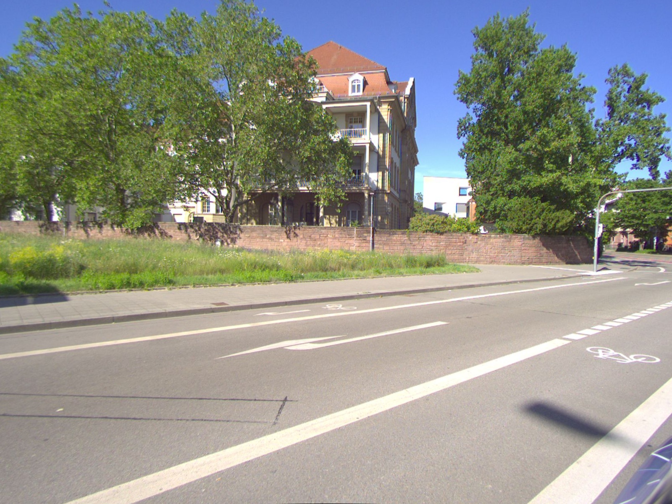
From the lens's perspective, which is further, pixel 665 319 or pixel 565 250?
pixel 565 250

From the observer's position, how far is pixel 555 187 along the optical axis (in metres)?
32.0

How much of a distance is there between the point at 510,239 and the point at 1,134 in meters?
38.7

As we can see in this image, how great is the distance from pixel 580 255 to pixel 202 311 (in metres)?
35.7

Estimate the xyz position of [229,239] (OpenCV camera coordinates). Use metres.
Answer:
(-8.33, -0.95, 32.45)

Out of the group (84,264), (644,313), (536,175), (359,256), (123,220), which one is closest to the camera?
(644,313)

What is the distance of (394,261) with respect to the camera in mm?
20591

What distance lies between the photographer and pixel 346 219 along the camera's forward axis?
143 ft

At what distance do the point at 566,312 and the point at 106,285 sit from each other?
1137 centimetres

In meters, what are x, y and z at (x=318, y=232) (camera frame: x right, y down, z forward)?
(-1.27, -1.38, 30.60)

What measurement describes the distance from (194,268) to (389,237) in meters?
18.4

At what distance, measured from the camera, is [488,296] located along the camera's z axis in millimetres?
12947

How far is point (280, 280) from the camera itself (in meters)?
13.9

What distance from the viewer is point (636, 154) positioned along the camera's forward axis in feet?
104

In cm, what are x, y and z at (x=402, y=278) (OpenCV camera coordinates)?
(264, 101, 1661)

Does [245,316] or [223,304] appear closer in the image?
[245,316]

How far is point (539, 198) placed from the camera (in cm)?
3251

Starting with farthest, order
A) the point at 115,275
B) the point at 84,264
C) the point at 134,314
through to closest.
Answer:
the point at 84,264 > the point at 115,275 > the point at 134,314

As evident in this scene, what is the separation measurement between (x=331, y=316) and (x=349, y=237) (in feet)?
70.2

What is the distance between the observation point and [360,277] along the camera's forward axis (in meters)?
16.3

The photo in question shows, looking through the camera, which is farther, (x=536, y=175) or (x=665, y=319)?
(x=536, y=175)

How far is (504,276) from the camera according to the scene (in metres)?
19.4

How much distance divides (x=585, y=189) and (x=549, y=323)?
27868 millimetres
